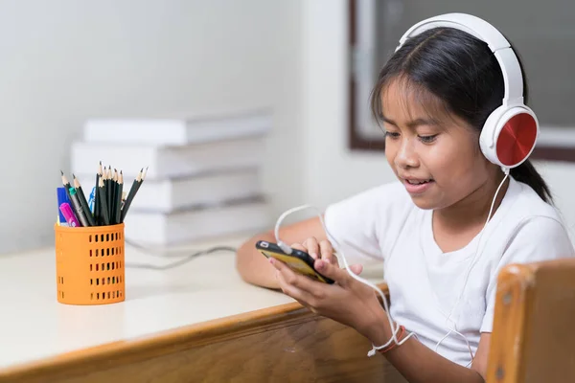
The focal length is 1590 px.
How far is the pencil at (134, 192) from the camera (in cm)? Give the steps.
Opposite edges: (143, 170), (120, 219)
True span across the view ≈ 6.7 cm
Span in the image = √((143 - 120)² + (219 - 170)²) = 54 px
Depth = focal length · true span / span in the image = 1590 · 6.7 / 54 = 197.3 cm
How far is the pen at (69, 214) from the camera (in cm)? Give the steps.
Opposite edges: (62, 203), (75, 227)
True span across the view ≈ 3.3 cm
Span in the image = √((75 - 62)² + (227 - 203)²) = 27 px
Depth = focal length · true span / span in the image = 1590 · 3.3 / 27 = 194.3 cm
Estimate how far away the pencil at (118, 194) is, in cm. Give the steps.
Opposite edges: (121, 171), (117, 223)
True span across the view ≈ 6.5 cm
Span in the image = √((121 - 117)² + (223 - 171)²) = 52 px
Depth = focal length · true span / span in the image = 1590 · 6.5 / 52 = 198.8 cm
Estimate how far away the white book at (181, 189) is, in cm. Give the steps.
Opposite edges: (85, 194), (260, 186)
True span across the view ≈ 25.9 cm
Span in the image = √((260 - 85)² + (194 - 186)²) = 175 px
Depth = focal length · true span / span in the image = 1590 · 25.9 / 175 = 235.3 cm
